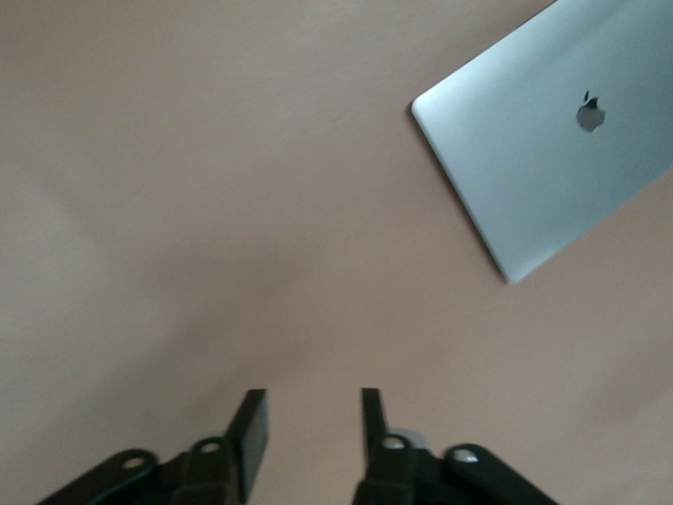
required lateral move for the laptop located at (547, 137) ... right
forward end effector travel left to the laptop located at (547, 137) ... 23.6 centimetres
